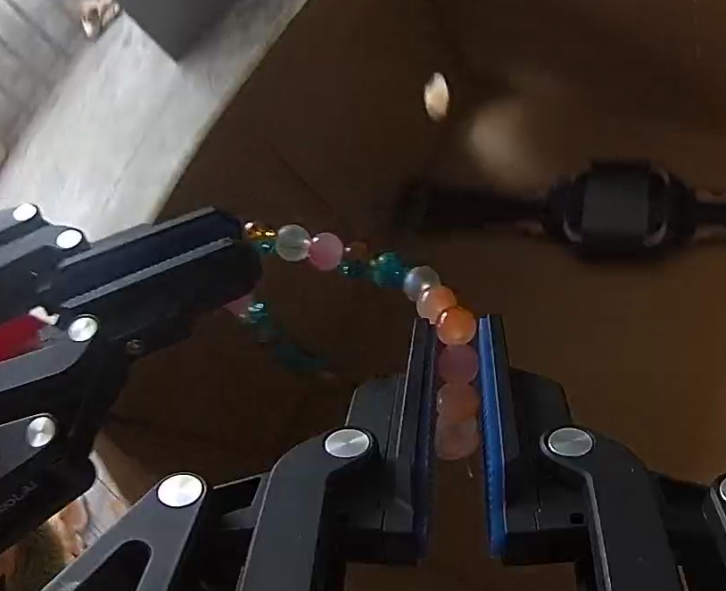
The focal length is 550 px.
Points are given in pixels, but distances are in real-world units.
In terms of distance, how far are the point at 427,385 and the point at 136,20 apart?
1553mm

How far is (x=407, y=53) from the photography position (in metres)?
0.213

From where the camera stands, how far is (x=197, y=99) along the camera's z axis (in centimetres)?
134.5

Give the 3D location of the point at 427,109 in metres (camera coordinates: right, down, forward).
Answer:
(0.028, -0.083, 0.234)

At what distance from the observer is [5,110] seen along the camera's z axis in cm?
197.2

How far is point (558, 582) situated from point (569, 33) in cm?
21.4

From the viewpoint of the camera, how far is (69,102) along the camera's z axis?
1.853 m

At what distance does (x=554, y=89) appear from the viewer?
228 millimetres

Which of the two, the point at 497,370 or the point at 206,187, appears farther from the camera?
the point at 206,187

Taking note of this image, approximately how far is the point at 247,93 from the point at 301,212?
0.049m

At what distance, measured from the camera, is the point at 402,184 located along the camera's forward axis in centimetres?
23.8

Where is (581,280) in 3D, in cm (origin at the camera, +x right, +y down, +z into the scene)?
(8.7, -0.5, 20.9)

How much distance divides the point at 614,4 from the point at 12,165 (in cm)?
244.9

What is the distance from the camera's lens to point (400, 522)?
0.068 m

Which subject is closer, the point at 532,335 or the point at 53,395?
the point at 53,395

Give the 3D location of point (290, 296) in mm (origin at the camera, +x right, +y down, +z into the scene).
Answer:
(-27, 1, 207)

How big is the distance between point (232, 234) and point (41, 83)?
256.6cm

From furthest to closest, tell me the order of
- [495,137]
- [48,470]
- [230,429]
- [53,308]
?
[495,137]
[230,429]
[53,308]
[48,470]

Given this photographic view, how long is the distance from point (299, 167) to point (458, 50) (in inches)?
4.02

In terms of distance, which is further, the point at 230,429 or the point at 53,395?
the point at 230,429

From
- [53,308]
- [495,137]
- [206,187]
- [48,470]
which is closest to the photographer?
[48,470]

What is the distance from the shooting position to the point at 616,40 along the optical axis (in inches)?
7.23

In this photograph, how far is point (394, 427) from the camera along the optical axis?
0.279 ft
